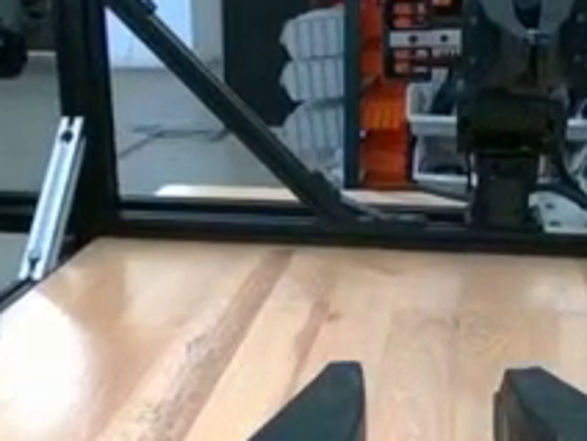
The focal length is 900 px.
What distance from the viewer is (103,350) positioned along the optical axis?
22.81 inches

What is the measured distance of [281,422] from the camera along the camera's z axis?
0.09 metres

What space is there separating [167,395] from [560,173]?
0.41 meters

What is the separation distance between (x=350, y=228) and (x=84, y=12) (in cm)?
27.9

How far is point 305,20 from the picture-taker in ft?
8.61

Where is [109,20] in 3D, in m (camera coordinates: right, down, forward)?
(-0.161, -0.175, 0.805)

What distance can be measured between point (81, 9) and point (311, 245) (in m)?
0.27

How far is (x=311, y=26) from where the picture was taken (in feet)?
8.60

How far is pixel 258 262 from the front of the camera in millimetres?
732

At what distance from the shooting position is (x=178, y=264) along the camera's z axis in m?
0.73

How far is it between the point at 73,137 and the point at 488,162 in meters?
0.34

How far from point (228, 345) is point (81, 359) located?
92mm

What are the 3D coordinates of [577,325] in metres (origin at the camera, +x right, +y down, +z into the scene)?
(0.194, 0.072, 0.603)

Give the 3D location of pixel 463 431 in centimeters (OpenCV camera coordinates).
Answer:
(9.1, 11.3, 47.4)

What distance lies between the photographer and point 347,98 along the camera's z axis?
102.63 inches

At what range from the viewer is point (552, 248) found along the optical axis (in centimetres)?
73.5

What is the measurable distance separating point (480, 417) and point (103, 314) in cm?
28.1

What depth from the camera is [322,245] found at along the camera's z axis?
2.527 feet
